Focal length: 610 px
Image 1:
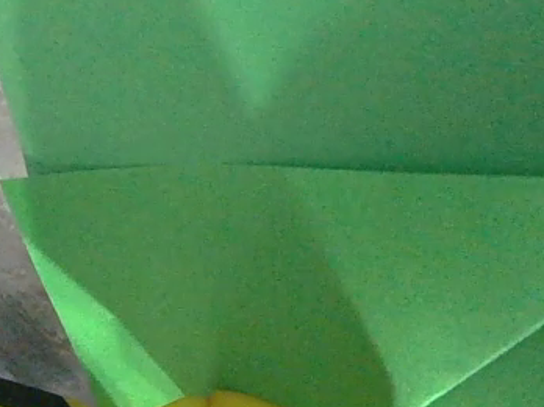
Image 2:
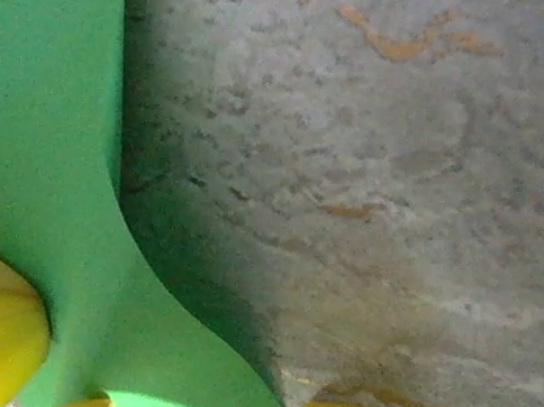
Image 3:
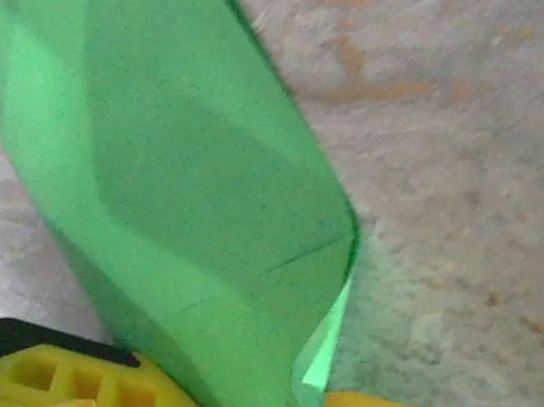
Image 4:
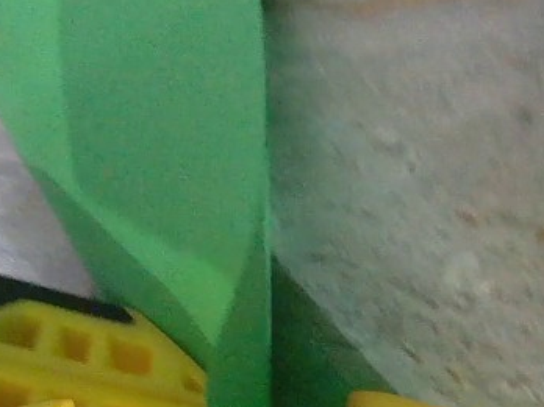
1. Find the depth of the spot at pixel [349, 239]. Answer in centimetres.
roughly 10 cm
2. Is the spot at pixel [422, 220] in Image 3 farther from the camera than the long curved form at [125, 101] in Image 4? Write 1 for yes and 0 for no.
0
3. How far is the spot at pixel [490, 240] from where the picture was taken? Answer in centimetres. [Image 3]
roughly 9 cm
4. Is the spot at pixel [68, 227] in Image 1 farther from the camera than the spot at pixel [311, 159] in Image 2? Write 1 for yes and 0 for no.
1
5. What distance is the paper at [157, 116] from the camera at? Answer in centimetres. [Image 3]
roughly 13 cm
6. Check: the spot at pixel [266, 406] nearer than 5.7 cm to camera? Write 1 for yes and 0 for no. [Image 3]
0
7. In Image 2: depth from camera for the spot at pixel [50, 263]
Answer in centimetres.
roughly 11 cm
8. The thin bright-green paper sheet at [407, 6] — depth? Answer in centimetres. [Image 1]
roughly 6 cm
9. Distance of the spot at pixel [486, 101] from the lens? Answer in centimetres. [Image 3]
roughly 9 cm
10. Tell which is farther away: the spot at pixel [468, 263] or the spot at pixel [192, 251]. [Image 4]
the spot at pixel [192, 251]
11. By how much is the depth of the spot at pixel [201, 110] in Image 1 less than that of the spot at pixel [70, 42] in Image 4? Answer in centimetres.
5 cm
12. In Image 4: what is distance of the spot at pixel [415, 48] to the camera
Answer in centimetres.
roughly 8 cm
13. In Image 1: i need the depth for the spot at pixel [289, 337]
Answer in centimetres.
roughly 8 cm
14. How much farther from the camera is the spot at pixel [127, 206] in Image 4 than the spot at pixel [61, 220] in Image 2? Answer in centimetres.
3 cm
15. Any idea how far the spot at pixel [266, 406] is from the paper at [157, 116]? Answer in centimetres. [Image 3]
roughly 7 cm
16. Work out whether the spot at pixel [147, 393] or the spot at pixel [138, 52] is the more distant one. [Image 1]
the spot at pixel [147, 393]
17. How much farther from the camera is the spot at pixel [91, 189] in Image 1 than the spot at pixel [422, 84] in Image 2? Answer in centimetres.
3 cm
